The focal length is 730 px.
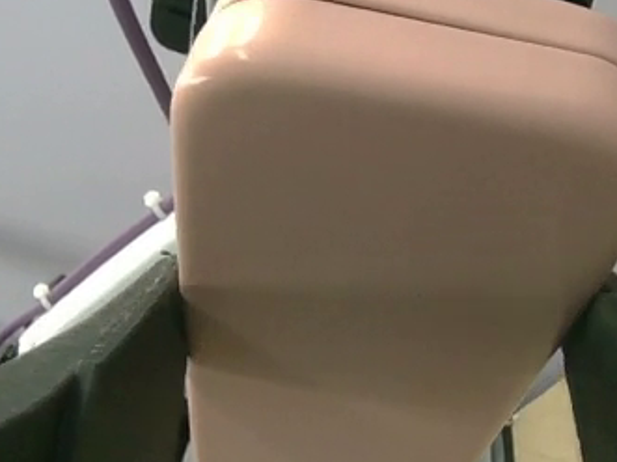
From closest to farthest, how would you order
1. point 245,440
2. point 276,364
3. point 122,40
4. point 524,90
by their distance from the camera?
point 524,90 < point 276,364 < point 245,440 < point 122,40

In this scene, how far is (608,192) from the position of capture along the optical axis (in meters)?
0.097

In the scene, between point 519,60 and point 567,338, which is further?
point 567,338

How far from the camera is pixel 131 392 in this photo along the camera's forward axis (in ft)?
0.358

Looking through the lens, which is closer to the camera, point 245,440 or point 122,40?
point 245,440

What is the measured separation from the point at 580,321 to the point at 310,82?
63 mm

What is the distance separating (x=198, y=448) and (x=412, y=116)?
110 mm

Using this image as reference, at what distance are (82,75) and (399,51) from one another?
0.627m

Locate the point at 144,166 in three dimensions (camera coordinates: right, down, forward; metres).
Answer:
(-0.154, -0.062, 0.716)

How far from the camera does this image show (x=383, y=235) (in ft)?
0.362

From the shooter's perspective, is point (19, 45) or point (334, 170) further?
point (19, 45)

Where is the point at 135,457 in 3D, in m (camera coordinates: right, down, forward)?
(-0.025, 0.033, 0.112)

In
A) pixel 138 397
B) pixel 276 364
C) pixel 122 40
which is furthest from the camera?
pixel 122 40

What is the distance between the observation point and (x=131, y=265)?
37.2 centimetres

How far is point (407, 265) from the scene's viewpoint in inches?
4.50

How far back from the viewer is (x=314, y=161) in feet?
0.334

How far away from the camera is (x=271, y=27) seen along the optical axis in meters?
0.095

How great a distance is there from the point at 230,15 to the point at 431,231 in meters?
0.042

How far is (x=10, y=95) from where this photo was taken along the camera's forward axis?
27.49 inches

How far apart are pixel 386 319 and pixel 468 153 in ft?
0.132

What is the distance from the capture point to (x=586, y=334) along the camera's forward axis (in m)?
0.118

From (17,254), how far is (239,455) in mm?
700

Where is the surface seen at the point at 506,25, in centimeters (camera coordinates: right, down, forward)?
(2.8, -2.9, 9.9)
